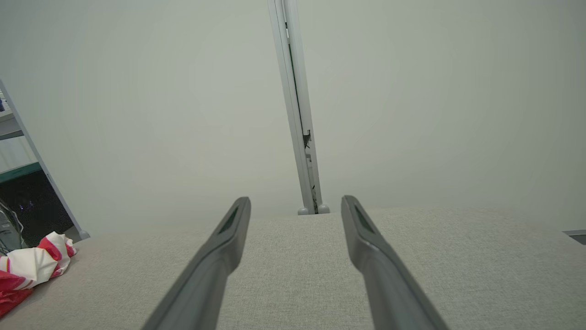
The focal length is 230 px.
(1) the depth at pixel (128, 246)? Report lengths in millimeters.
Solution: Around 478 mm.
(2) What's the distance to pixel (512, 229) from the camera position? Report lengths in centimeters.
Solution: Around 33 cm.
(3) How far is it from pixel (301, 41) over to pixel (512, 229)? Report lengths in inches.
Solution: Around 24 in.
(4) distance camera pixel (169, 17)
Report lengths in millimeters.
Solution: Around 613 mm.
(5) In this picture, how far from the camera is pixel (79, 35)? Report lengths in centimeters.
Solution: Around 65 cm.
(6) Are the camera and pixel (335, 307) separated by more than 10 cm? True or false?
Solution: True.
